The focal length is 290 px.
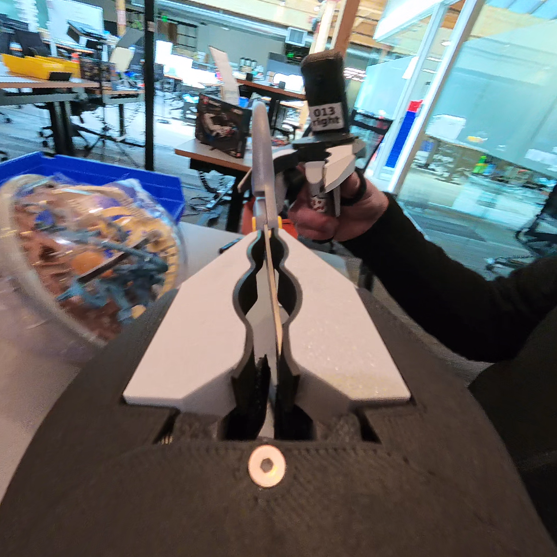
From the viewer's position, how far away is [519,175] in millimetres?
3696

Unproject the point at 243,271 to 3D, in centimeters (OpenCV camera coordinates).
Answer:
(-1.3, -0.3, 10.3)

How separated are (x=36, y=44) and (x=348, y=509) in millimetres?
4345

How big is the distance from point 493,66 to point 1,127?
16.942 ft

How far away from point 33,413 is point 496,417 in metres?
0.451

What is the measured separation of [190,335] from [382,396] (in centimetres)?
4.9

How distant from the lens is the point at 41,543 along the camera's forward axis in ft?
0.139

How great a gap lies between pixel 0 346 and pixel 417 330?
189.4 cm

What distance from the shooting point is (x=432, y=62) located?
164.09 inches

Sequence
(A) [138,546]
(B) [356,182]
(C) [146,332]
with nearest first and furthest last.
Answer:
(A) [138,546] → (C) [146,332] → (B) [356,182]

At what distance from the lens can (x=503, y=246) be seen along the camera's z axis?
3.531 meters

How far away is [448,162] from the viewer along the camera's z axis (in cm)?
408.2

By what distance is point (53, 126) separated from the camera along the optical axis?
8.138 feet

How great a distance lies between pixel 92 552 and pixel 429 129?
462.7 centimetres

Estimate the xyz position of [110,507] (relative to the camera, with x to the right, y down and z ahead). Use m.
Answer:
(-0.026, 0.034, 0.046)

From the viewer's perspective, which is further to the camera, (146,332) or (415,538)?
(146,332)

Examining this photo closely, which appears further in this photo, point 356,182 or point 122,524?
point 356,182

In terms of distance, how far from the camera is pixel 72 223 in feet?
0.854

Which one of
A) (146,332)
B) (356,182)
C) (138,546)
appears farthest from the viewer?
(356,182)

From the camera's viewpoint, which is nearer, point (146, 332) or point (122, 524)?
point (122, 524)

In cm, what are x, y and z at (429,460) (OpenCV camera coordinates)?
(2.7, 3.3, 5.6)

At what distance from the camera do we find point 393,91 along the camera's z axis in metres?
4.868

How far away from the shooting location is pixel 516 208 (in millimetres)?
3985
